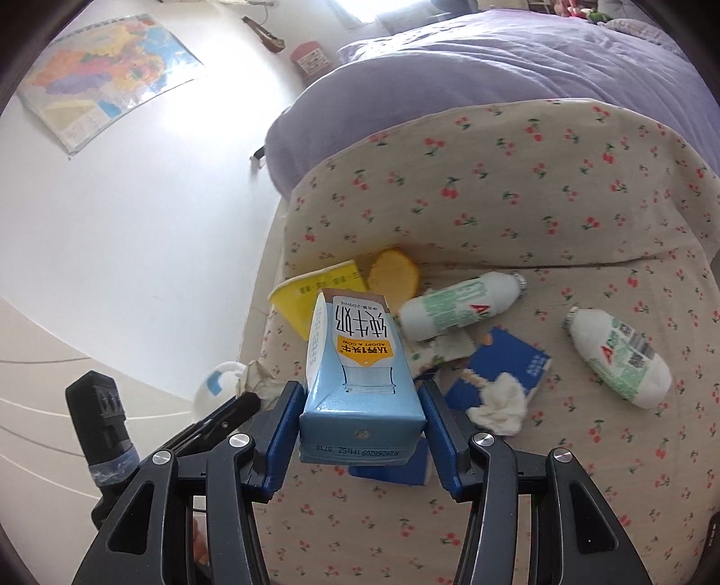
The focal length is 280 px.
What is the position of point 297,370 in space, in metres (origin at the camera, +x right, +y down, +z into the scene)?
(-0.079, 0.067, 0.329)

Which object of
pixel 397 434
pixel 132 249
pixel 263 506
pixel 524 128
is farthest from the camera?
pixel 132 249

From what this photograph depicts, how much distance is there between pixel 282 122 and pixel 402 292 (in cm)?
23.4

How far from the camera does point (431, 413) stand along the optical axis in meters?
0.096

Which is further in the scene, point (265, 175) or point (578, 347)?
point (265, 175)

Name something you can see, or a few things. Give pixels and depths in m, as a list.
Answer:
- blue carton (500, 365): 0.193 m
- light-blue milk carton (360, 360): 0.128 m
- small tissue wad (500, 405): 0.164 m

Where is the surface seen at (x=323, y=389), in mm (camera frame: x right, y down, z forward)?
(-16, 29, 107)

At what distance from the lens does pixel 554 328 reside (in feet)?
0.661

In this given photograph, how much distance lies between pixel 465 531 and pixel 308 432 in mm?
178

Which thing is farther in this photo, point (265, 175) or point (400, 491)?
point (265, 175)

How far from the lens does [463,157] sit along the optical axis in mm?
173

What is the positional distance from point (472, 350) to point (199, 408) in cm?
47.2

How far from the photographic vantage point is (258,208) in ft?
3.524

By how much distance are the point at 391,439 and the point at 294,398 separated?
0.042 m

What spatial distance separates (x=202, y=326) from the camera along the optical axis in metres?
0.726

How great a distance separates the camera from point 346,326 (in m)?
0.150

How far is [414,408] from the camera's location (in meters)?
0.103

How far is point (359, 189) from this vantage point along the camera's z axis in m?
0.222
